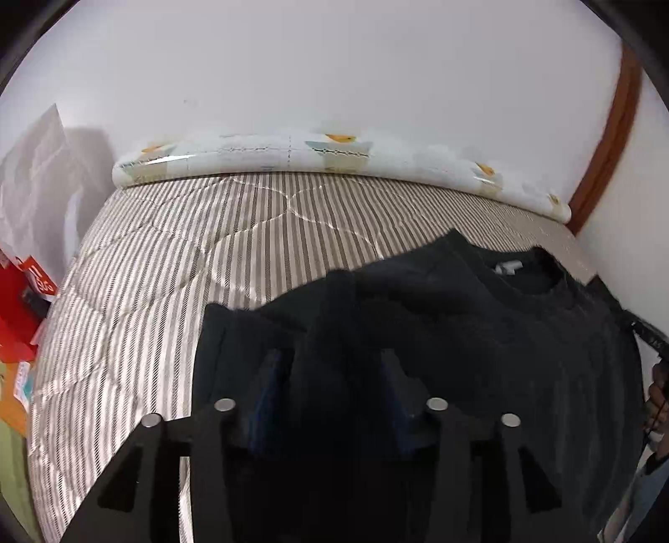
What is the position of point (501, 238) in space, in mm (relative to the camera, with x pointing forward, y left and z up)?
(298, -240, 64)

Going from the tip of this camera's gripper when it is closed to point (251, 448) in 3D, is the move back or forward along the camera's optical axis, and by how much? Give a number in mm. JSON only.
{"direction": "back", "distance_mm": 69}

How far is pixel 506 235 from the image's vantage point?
30.5cm

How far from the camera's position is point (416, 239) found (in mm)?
252

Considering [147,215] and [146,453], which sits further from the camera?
[147,215]

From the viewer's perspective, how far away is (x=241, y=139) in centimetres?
28.1

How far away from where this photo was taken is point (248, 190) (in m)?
0.262

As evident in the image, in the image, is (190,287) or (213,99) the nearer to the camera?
(190,287)

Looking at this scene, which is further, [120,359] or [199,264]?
[199,264]

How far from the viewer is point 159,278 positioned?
0.595ft

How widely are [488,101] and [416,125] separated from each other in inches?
4.92

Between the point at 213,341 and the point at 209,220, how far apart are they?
0.144 metres

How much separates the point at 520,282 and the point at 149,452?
1.000 ft

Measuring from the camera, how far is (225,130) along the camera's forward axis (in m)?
0.277

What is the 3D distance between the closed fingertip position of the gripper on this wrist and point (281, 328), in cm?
3.2

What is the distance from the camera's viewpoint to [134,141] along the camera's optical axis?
9.77 inches

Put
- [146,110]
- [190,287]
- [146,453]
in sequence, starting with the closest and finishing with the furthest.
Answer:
[146,453] → [190,287] → [146,110]

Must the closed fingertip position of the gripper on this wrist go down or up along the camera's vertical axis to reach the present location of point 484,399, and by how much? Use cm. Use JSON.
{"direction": "down", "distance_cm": 4.1}

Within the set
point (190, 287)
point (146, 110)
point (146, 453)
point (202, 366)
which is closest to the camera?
point (146, 453)

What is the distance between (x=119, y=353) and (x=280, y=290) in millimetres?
133

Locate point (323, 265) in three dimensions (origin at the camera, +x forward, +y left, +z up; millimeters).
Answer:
(202, 5, 15)

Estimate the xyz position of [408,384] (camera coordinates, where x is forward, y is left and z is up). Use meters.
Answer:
(0.086, -0.029, -0.037)

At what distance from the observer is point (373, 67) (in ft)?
0.773

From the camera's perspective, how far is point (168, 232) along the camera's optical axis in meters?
0.216

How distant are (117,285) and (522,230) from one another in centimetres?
53.7

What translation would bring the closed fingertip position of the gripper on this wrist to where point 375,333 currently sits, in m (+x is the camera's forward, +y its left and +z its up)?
(0.020, -0.028, 0.005)

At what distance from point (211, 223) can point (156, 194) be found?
12.0cm
